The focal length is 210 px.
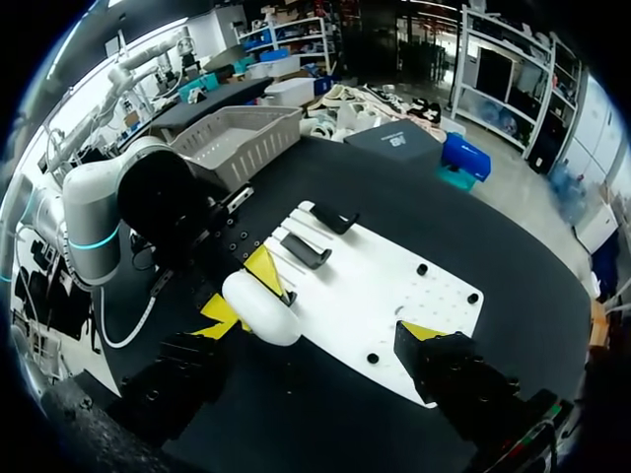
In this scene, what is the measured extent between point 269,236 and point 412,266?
203mm

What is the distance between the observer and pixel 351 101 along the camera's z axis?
0.910 meters

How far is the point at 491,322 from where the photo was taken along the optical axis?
0.622 feet

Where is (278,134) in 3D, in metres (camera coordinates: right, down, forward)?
(-0.086, -0.235, 0.380)

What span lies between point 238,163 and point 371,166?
0.246 meters

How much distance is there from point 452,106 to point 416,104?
2.202 meters

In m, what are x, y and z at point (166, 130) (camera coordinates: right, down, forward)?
(-1.489, -1.134, 1.362)

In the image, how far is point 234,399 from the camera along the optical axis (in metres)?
0.185

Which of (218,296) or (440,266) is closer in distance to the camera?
(218,296)

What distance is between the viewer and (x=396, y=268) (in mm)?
243

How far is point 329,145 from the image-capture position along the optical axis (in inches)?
16.39

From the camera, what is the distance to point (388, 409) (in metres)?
0.164

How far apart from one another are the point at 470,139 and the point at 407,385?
8.738 ft

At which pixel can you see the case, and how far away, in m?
(261, 308), 0.102 m

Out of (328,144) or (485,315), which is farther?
(328,144)

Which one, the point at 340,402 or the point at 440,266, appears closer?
the point at 340,402

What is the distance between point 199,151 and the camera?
1.695 feet

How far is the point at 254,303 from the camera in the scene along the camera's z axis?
0.103 metres
